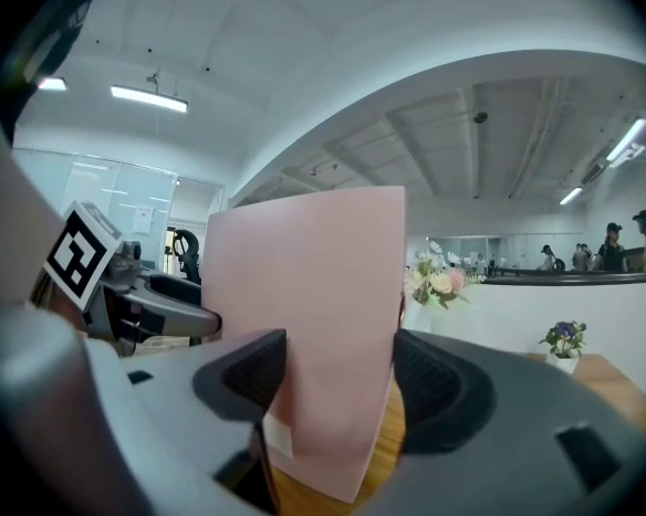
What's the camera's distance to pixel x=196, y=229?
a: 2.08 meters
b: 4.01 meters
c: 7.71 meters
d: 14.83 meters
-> b
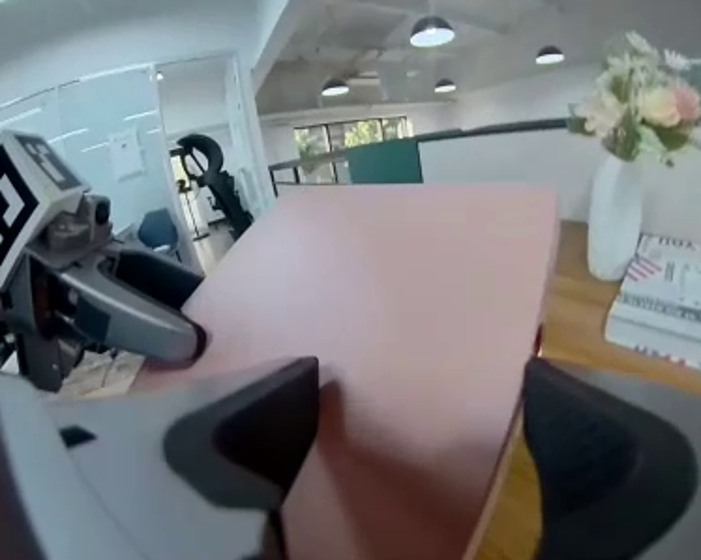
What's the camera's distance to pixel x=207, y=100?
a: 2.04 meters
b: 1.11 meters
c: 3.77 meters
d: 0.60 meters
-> c
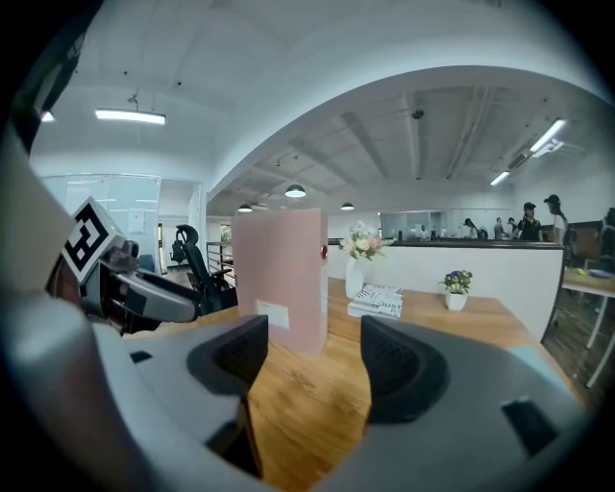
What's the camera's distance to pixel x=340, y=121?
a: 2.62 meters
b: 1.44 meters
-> a
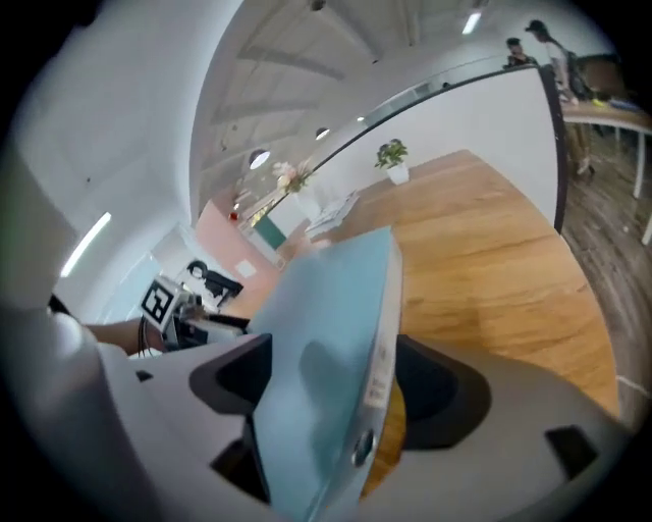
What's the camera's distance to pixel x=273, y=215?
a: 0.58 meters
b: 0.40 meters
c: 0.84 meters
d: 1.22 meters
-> d
